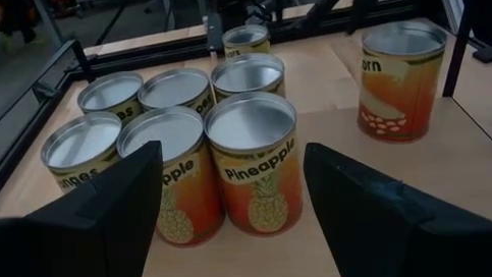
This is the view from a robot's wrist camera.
The Corn can at 401,78, length end to end?
A) 0.035 m
B) 0.064 m
C) 0.115 m
C
Camera distance of the Corn can at 401,78?
A) 0.196 m
B) 0.283 m
B
